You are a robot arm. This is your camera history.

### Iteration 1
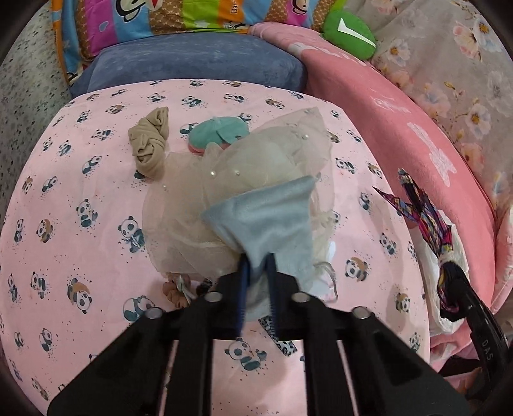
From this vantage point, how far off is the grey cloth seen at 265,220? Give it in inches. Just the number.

4.6

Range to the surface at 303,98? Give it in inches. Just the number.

14.8


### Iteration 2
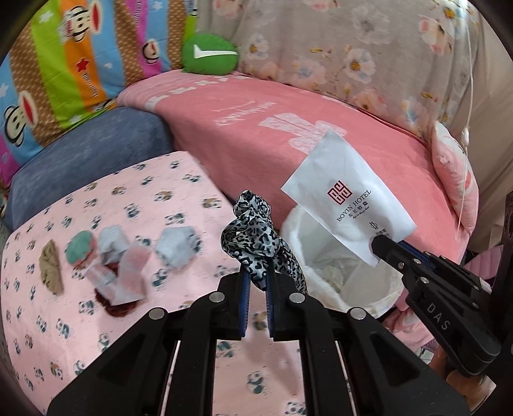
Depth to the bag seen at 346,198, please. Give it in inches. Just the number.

5.8

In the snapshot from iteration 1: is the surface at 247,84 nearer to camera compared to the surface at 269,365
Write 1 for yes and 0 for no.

0

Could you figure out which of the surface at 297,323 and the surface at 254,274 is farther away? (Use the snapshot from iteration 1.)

surface at 254,274


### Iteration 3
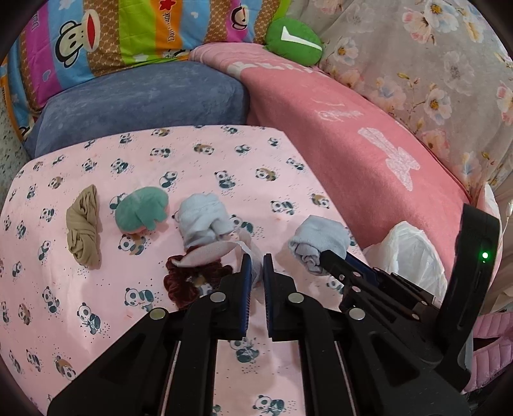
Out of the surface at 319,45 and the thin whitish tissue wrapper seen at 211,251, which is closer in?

thin whitish tissue wrapper seen at 211,251

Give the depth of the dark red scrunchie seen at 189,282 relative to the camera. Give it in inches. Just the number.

7.2

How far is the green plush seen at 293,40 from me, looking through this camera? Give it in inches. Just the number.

31.6

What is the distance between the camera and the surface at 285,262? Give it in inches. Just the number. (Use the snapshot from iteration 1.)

4.9

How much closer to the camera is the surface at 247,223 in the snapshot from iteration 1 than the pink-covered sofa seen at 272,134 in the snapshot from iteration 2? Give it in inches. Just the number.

14.7

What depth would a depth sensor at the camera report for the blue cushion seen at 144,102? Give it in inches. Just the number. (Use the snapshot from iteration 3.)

16.3

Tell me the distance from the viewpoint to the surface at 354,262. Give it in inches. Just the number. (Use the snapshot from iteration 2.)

17.4

